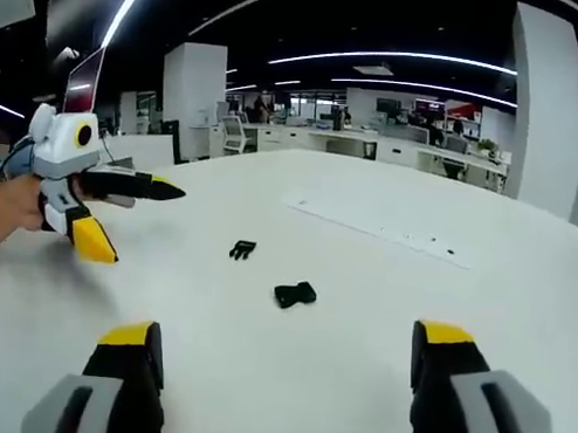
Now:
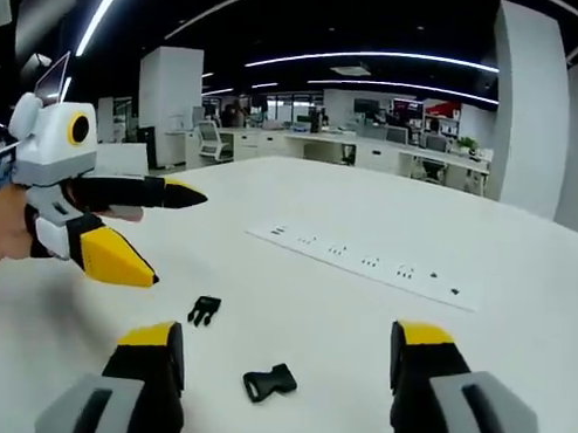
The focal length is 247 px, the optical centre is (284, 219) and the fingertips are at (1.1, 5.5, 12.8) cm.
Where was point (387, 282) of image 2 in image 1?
[398, 243]
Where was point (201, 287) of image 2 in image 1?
[236, 237]
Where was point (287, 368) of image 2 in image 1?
[309, 284]
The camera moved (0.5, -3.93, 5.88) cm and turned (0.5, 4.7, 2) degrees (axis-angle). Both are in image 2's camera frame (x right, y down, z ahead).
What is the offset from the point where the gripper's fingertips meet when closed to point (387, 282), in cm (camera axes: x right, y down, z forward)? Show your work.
Same point in image 1: (398, 243)
Lens distortion: too large to triangulate
Estimated depth ≈ 23.3 cm
Right of the camera ≈ 10.6 cm
Down from the camera ≈ 6.5 cm
From the fingertips = (right, down, depth) - fingertips = (10.6, 6.5, 23.3) - (1.1, 5.5, 12.8) = (9.5, 1.0, 10.5) cm
Between the fingers? no
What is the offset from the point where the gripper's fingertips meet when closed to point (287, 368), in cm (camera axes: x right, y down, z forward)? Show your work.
Same point in image 1: (309, 284)
Lens distortion: too large to triangulate
Estimated depth ≈ 13.6 cm
Right of the camera ≈ 0.2 cm
Down from the camera ≈ 9.4 cm
From the fingertips = (right, down, depth) - fingertips = (0.2, 9.4, 13.6) - (1.1, 5.5, 12.8) = (-0.9, 3.9, 0.8) cm
Between the fingers? no
